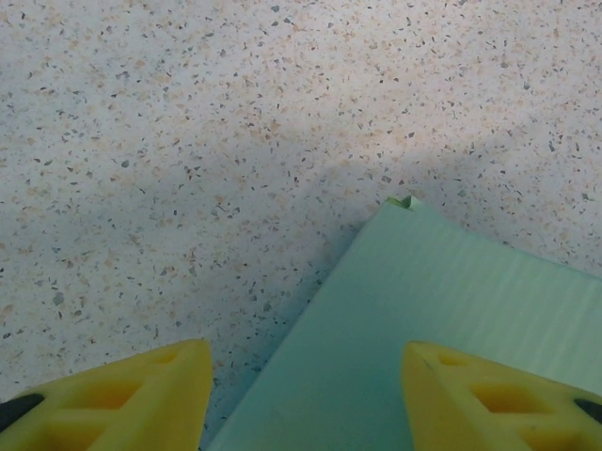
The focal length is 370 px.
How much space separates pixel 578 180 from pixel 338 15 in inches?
6.19

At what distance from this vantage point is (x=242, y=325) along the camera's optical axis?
0.158 m

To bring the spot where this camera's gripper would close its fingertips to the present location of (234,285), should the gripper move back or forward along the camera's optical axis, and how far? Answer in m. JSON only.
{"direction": "forward", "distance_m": 0.067}

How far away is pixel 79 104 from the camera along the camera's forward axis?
165 millimetres

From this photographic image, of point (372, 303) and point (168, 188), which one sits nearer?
point (372, 303)

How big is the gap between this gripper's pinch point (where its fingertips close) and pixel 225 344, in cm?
7.3

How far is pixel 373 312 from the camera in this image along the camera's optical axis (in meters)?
0.130

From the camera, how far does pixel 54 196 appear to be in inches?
6.15

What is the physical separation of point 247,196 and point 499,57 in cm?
16.3

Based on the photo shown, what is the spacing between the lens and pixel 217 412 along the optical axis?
150 millimetres

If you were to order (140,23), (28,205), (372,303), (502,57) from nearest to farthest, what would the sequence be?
1. (372,303)
2. (28,205)
3. (140,23)
4. (502,57)

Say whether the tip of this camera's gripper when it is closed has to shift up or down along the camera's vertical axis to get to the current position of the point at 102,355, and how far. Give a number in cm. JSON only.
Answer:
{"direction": "down", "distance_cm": 1.9}

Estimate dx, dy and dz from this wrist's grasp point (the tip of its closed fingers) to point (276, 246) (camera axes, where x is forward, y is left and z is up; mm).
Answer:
(73, 13, 24)

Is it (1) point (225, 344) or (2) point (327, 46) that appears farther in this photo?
(2) point (327, 46)

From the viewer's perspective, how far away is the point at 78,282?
152mm

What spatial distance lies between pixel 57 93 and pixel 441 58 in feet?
0.632

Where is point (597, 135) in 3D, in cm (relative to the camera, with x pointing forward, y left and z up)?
(20.4, -16.7, 5.0)

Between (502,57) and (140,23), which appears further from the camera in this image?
(502,57)

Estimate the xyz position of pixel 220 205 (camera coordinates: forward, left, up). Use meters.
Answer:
(0.166, 0.036, 0.009)

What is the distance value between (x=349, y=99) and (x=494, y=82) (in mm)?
85

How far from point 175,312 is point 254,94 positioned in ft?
0.354

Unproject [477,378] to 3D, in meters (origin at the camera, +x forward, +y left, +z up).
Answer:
(0.069, -0.034, -0.029)

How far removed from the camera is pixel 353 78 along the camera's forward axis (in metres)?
0.188

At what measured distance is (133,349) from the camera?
0.492 ft

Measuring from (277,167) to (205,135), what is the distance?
0.121 ft

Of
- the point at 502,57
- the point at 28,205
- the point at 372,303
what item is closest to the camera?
the point at 372,303

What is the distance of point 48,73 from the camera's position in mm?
165
